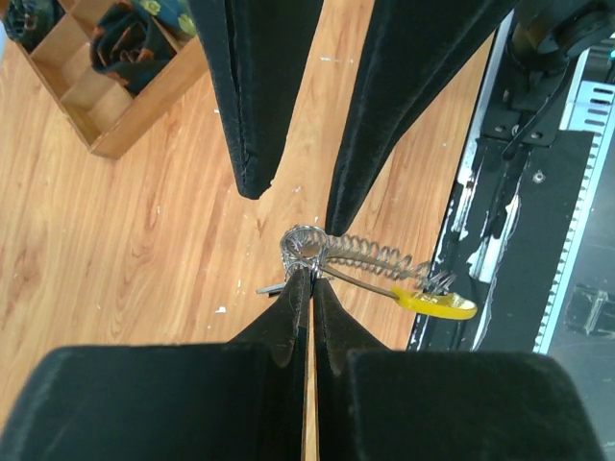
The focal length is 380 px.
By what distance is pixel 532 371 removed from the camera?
3.3cm

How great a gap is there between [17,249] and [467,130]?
2.139 ft

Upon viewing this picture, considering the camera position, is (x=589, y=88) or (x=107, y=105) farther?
(x=107, y=105)

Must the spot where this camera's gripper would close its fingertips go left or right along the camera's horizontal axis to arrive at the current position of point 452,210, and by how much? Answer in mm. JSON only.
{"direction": "right", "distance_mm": 151}

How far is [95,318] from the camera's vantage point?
52.3 cm

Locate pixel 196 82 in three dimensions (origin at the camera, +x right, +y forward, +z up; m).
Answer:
(-0.154, 0.492, 0.200)

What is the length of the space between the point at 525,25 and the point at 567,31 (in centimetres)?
3.1

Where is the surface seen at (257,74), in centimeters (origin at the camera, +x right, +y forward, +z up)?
(-1.1, 7.4, 3.2)

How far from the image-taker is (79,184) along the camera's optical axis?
538 mm

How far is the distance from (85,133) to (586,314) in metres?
0.622

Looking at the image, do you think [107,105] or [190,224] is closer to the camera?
[190,224]

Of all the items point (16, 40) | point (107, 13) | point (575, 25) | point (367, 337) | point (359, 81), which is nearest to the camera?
point (359, 81)

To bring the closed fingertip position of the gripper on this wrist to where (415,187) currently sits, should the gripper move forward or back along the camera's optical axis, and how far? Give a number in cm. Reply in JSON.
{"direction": "forward", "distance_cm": 26.6}

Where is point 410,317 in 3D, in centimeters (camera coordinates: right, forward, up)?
(10.7, 41.3, -9.2)

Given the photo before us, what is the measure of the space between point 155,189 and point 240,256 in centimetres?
15.5

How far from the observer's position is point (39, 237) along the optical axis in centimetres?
55.4

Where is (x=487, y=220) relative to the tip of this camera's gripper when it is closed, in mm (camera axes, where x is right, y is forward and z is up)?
(185, 246, 33)

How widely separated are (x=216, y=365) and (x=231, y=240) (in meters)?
0.449

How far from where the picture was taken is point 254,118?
0.267ft

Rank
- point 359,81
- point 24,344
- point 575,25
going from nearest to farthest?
point 359,81 → point 575,25 → point 24,344

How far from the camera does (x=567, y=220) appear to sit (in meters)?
0.373

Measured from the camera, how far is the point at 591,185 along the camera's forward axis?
0.370m

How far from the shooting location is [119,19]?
448 millimetres

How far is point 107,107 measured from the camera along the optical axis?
0.523m

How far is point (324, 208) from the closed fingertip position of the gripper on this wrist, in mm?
296

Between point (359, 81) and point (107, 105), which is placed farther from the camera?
point (107, 105)
